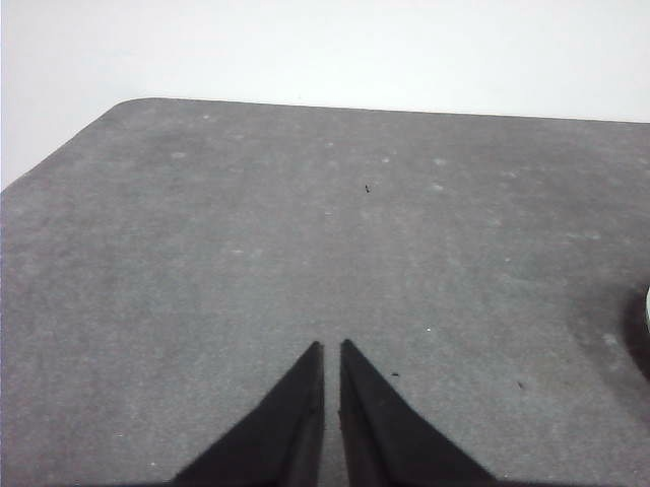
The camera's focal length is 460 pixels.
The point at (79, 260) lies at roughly 344 millimeters from the camera.
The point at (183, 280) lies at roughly 331 millimeters from the camera.
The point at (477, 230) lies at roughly 416 millimeters from the camera.
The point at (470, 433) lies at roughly 240 millimeters from the camera.
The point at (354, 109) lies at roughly 704 millimeters from the camera.
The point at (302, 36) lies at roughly 647 millimeters from the camera.
